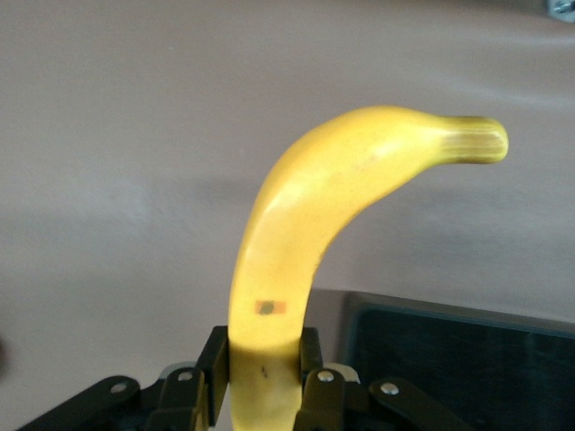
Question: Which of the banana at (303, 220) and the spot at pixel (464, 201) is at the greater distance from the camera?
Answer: spot at pixel (464, 201)

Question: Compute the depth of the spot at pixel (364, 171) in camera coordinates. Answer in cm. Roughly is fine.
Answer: 13

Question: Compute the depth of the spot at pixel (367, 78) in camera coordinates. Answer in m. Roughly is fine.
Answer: 0.36

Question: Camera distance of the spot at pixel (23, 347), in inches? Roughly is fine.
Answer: 15

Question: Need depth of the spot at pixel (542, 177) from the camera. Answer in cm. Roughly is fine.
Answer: 36

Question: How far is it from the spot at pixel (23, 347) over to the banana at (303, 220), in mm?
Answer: 387

